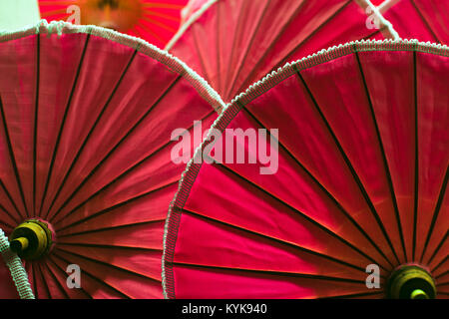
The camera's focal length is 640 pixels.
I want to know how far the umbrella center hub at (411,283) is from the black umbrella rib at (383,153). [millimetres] 197
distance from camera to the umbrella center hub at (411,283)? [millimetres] 918
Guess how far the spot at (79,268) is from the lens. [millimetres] 1170
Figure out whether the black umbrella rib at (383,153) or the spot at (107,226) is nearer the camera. black umbrella rib at (383,153)
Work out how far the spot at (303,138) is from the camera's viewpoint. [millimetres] 987
